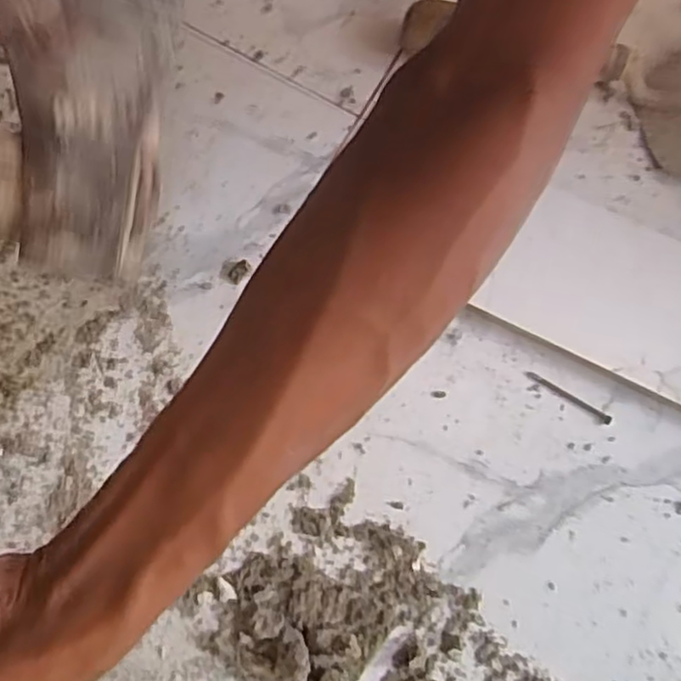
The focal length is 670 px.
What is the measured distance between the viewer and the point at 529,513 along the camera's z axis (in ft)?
1.23

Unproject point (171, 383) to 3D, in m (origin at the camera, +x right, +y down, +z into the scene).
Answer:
(-0.097, 0.024, 0.381)

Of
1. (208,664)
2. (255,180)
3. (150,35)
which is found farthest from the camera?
(255,180)

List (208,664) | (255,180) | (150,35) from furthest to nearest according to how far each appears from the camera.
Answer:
(255,180)
(208,664)
(150,35)

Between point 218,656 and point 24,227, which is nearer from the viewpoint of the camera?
point 24,227

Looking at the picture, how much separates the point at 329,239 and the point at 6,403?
245 mm

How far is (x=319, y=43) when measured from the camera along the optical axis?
1.399 ft

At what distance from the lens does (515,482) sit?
0.38 m

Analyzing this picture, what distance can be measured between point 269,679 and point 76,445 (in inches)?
6.39

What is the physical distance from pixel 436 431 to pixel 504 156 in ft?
0.66

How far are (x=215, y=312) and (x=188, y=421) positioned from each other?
6.47 inches

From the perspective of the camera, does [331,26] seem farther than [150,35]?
Yes

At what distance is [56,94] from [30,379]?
21.4 cm

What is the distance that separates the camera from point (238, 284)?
1.284 feet

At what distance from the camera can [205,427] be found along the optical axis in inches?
9.01

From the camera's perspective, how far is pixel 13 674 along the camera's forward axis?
0.20 meters

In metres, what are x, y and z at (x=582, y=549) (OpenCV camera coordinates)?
(0.129, 0.112, 0.374)

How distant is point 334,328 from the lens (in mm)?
224

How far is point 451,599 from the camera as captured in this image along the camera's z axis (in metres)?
0.37

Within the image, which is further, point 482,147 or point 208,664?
point 208,664

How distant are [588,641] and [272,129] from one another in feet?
1.11

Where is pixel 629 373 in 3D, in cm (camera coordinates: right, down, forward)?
(15.5, 1.7, 37.5)

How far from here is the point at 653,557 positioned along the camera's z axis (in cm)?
37.5
